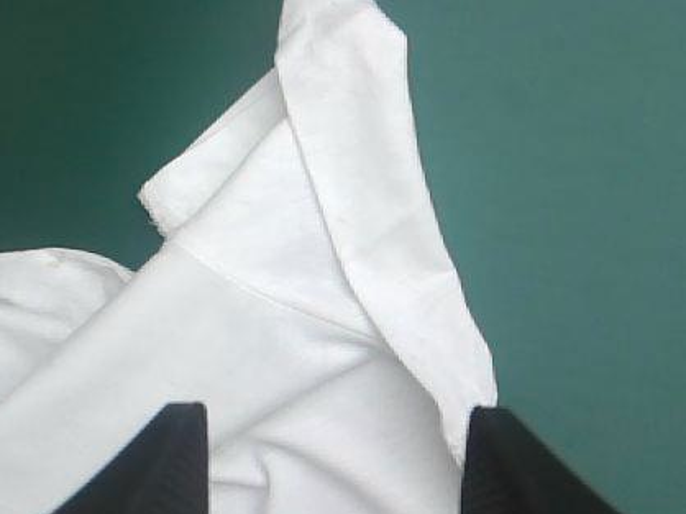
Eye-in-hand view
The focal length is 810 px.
**What side-to-side motion aligns the claw with the bare teal-green desk cover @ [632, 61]? In metres, please.**
Should be 0.12 meters to the right.

**How far away from the viewer does the white cloth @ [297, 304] sit? In metres, please.**
About 0.33 meters.

**Would the hand remain short of the bare teal-green desk cover following a 0.3 meters forward move along its axis?**
no

